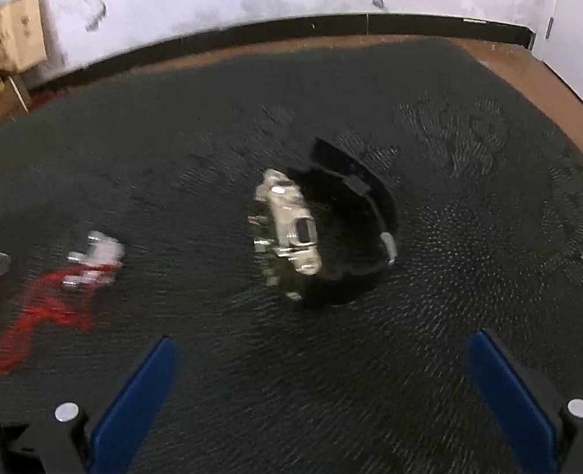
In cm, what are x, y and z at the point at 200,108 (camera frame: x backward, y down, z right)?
(-26.8, -10.4, -7.6)

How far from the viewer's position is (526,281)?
0.482 feet

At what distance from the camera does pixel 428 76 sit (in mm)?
268

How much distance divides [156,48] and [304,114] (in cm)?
145.3

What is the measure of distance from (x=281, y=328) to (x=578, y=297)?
0.154 m

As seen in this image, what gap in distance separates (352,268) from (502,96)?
232 millimetres

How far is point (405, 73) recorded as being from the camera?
0.271 meters

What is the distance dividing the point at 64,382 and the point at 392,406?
6.37 inches

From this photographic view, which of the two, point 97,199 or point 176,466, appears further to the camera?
point 97,199

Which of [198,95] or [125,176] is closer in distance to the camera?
[125,176]

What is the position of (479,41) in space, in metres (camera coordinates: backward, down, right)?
(-1.262, -0.910, 0.844)

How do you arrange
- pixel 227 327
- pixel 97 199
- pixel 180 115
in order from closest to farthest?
1. pixel 227 327
2. pixel 97 199
3. pixel 180 115

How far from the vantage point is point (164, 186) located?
0.711 feet

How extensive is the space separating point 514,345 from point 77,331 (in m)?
0.220

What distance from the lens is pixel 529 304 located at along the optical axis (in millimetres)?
140

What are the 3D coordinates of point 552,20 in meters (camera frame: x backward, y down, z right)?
(-0.986, -0.959, 1.103)

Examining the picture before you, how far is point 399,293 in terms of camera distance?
0.507 feet

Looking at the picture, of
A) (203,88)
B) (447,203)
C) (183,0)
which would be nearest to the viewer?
(447,203)

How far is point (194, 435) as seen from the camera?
5.00 inches

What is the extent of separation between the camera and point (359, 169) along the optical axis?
0.173 m

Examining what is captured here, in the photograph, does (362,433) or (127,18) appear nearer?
(362,433)

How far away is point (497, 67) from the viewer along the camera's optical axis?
1114mm

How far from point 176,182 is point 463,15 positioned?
1.577m
